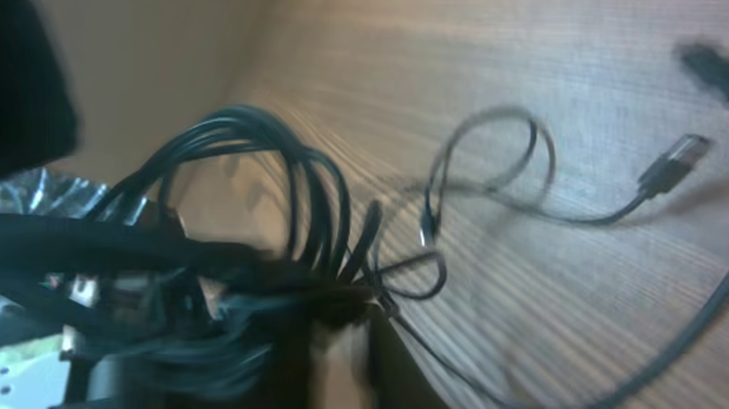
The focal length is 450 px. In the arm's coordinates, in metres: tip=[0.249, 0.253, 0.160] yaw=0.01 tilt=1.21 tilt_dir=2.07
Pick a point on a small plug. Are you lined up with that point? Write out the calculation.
Small plug: pixel (673, 165)
Where the gripper would land if it went straight down: (661, 379)
Error right in the image ≈ 0.035 m
Error up in the image ≈ 0.090 m
Image right, in the arm's axes = (cos(yaw), sin(yaw)) = (cos(0.01), sin(0.01)) = (1.000, 0.010)
Image up, in the arm's axes = (-sin(yaw), cos(yaw)) = (-0.010, 1.000)
Move = error right × image right + error up × image up = 0.035 × (1.000, 0.010) + 0.090 × (-0.010, 1.000) = (0.034, 0.090) m
New position = tip + move = (0.249, 0.253) + (0.034, 0.090) = (0.283, 0.343) m
Distance to move = √(0.034² + 0.090²) = 0.096 m
Lined up (within 0.02 m)? 0.096 ≥ 0.02, so no
